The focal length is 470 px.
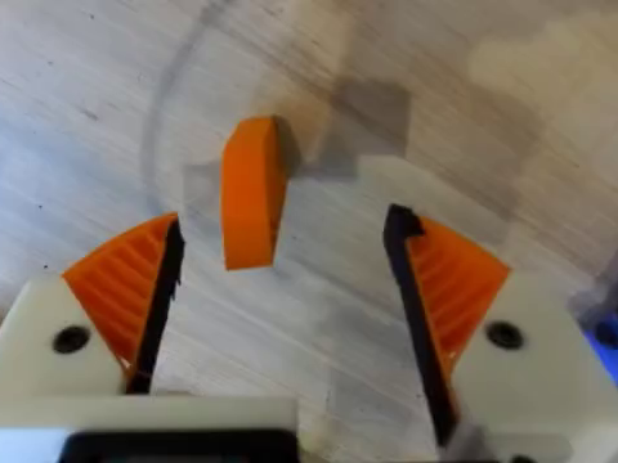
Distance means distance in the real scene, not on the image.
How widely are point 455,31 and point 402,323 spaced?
0.174m

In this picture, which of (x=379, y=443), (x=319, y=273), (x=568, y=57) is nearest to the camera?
(x=568, y=57)

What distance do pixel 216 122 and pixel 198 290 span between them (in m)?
0.109

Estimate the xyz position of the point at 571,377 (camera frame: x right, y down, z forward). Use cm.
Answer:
(7.5, 4.2, 14.2)

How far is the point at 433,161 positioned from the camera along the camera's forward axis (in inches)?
10.54

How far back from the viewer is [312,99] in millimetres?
255

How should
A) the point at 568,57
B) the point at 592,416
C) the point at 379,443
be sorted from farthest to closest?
the point at 379,443 → the point at 568,57 → the point at 592,416

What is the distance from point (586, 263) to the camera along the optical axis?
0.290 meters

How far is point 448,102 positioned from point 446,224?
70 millimetres

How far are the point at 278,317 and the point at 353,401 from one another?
0.278 feet

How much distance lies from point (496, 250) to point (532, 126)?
73 mm

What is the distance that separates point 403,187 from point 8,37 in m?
0.233

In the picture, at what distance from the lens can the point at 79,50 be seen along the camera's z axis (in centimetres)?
24.6

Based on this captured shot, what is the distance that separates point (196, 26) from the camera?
0.241 m

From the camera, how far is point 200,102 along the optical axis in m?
0.256

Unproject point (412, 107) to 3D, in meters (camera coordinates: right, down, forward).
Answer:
(0.055, -0.067, 0.256)

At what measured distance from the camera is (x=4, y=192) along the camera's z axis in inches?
10.90

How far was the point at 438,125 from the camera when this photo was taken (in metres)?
0.260

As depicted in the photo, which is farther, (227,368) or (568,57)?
(227,368)

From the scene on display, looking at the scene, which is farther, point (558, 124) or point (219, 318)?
point (219, 318)

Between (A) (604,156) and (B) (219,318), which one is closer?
(A) (604,156)

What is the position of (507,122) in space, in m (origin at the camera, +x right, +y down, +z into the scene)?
(0.106, -0.058, 0.260)

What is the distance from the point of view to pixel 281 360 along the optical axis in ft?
1.052
